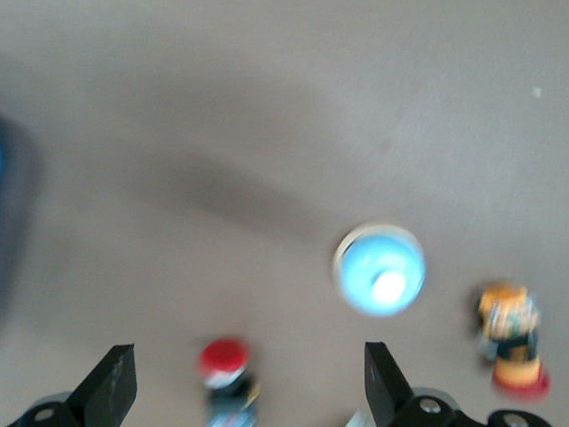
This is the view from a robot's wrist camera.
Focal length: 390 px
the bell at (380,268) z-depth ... 26.5 cm.
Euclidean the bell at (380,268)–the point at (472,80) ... 14.2 cm.
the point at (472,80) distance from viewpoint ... 26.4 cm.
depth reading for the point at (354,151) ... 28.1 cm.
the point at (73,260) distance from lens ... 31.4 cm.
